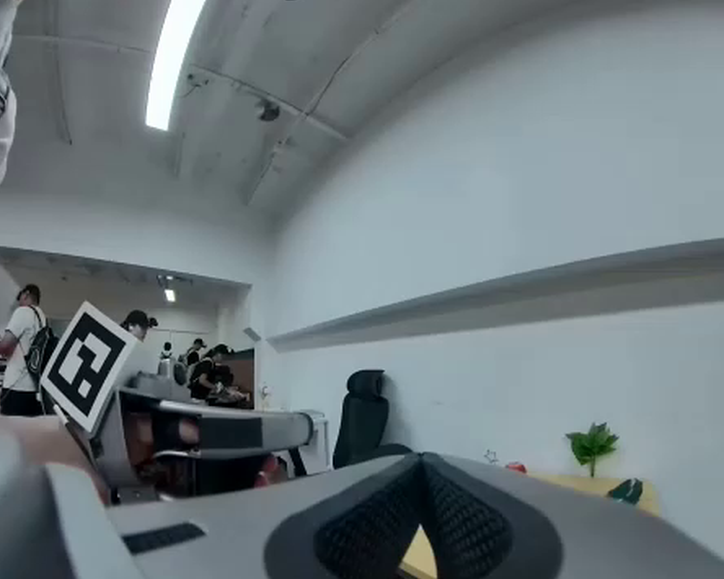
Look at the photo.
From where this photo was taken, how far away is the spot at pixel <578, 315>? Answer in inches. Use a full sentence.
The spot at pixel <578, 315> lies at roughly 26.4 in from the camera.

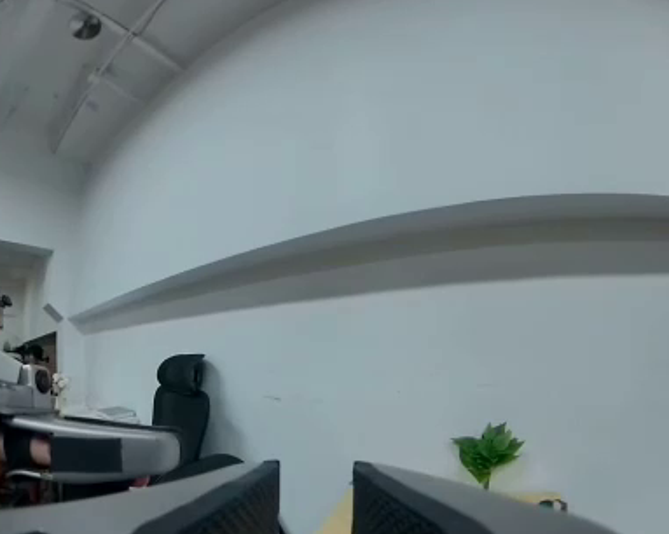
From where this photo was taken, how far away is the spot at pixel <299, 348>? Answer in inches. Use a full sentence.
The spot at pixel <299, 348> lies at roughly 34.6 in from the camera.

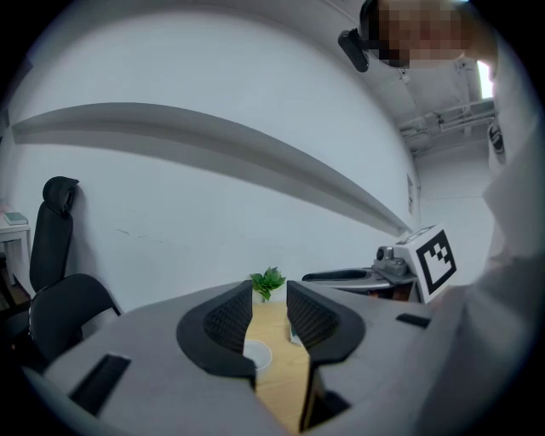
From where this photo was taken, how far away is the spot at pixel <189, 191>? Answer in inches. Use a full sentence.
The spot at pixel <189, 191> lies at roughly 19.3 in from the camera.

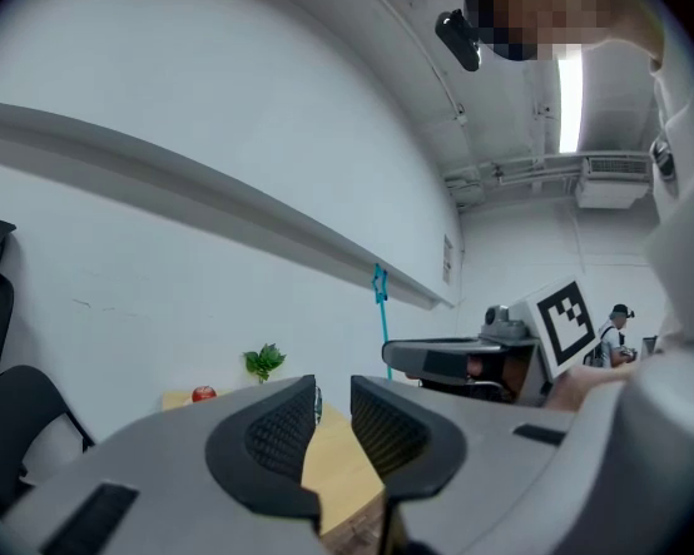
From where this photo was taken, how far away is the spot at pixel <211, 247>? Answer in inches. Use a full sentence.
The spot at pixel <211, 247> lies at roughly 23.6 in from the camera.

